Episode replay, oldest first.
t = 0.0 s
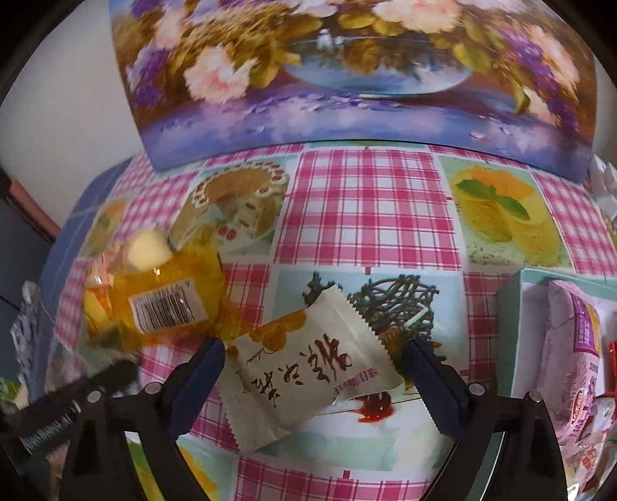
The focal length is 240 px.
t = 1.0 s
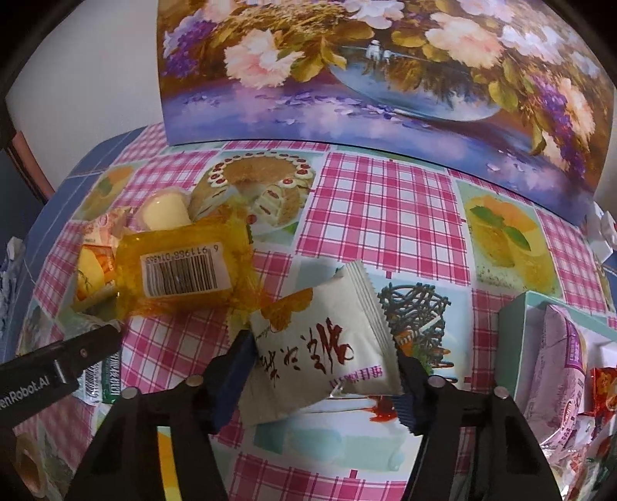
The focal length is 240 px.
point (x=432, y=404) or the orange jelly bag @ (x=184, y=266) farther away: orange jelly bag @ (x=184, y=266)
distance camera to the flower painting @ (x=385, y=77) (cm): 15.2
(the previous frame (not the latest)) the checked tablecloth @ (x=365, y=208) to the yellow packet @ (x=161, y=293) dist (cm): 14.1
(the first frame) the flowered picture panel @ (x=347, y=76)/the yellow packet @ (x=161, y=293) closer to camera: yellow packet
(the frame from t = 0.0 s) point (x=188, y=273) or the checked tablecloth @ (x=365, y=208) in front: point (x=188, y=273)
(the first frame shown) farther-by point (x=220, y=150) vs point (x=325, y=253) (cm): 8.3
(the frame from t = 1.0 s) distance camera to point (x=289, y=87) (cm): 18.0
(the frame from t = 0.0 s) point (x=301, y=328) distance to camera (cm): 11.1
